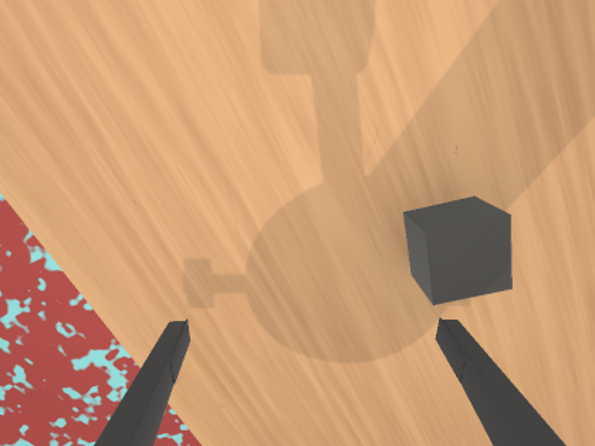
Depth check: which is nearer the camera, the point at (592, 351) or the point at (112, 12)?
point at (112, 12)
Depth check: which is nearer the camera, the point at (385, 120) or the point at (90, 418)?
point at (385, 120)
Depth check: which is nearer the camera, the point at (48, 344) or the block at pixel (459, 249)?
block at pixel (459, 249)
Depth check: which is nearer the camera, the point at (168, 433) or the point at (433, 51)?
point at (433, 51)
